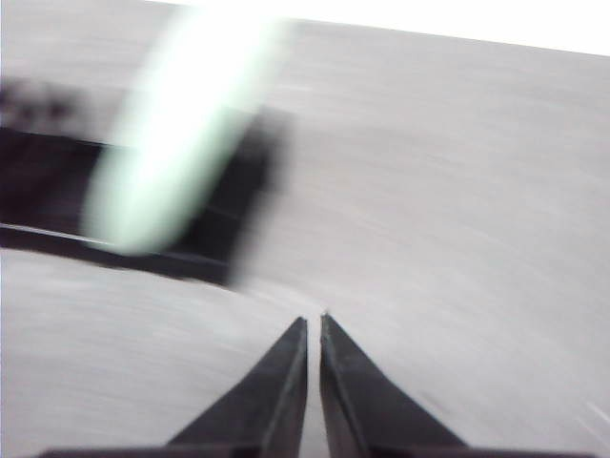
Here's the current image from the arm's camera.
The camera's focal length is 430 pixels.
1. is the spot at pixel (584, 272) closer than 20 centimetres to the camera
No
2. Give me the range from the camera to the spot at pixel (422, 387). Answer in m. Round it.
0.26 metres
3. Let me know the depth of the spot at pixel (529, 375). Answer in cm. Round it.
27 centimetres
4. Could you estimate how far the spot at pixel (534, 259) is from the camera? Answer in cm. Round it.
34 centimetres
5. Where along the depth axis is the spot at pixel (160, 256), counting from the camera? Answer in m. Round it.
0.29 metres
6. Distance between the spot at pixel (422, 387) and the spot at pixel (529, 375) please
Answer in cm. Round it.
7 centimetres
